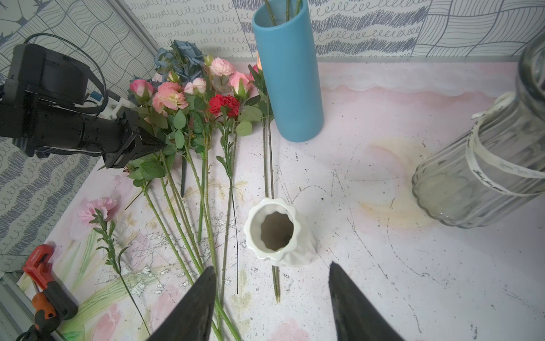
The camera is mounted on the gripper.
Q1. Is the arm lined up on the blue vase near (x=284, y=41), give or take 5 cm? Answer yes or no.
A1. No.

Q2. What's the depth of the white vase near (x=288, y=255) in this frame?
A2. 16.2 cm.

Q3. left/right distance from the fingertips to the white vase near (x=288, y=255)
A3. 1.5 cm to the right.

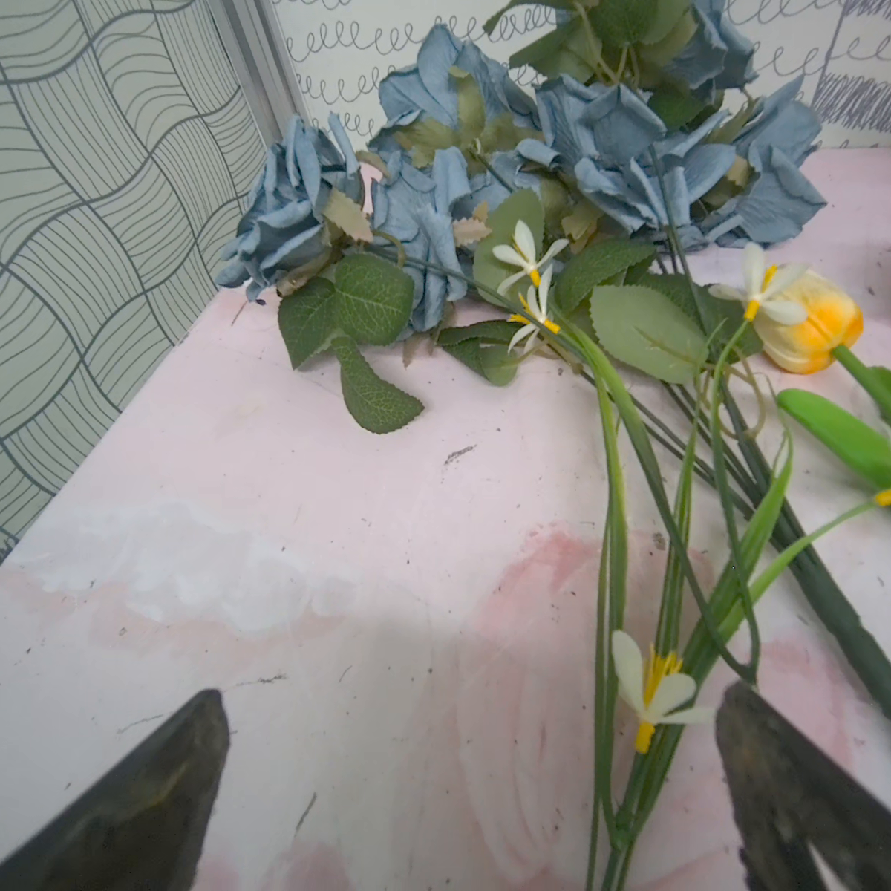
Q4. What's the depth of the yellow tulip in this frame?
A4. 19.2 cm.

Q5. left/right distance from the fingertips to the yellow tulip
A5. 12.7 cm to the right.

